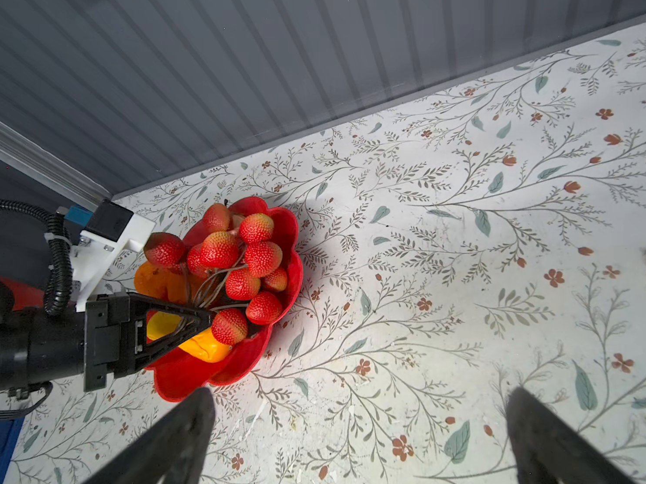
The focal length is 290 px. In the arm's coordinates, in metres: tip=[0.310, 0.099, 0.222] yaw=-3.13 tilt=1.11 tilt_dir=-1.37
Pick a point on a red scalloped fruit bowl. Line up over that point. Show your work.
Red scalloped fruit bowl: at (182, 373)
Going straight down, the gripper lands at: (443, 437)
Error right in the image: about -0.290 m
Error up in the image: about 0.065 m
Image right, in the arm's axes = (cos(yaw), sin(yaw)) = (cos(-3.13), sin(-3.13)) = (-1.000, -0.012)
Image up, in the arm's axes = (-sin(yaw), cos(yaw)) = (0.012, -1.000)
Move = error right * image right + error up * image up = -0.290 * (-1.000, -0.012) + 0.065 * (0.012, -1.000) = (0.291, -0.062) m
New position = tip + move = (0.310, 0.099) + (0.291, -0.062) = (0.601, 0.037) m
Length of the move = sqrt(0.291^2 + (-0.062)^2) = 0.298 m
Lined up before moving (within 0.02 m)? 0.298 >= 0.02, so no
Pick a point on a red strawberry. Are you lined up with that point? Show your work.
Red strawberry: at (264, 308)
Going straight down, the gripper lands at: (443, 437)
Error right in the image: about -0.162 m
Error up in the image: about 0.111 m
Image right, in the arm's axes = (cos(yaw), sin(yaw)) = (cos(-3.13), sin(-3.13)) = (-1.000, -0.012)
Image up, in the arm's axes = (-sin(yaw), cos(yaw)) = (0.012, -1.000)
Move = error right * image right + error up * image up = -0.162 * (-1.000, -0.012) + 0.111 * (0.012, -1.000) = (0.163, -0.109) m
New position = tip + move = (0.310, 0.099) + (0.163, -0.109) = (0.473, -0.010) m
Length of the move = sqrt(0.163^2 + (-0.109)^2) = 0.196 m
Lined up (within 0.02 m)? 0.196 >= 0.02, so no
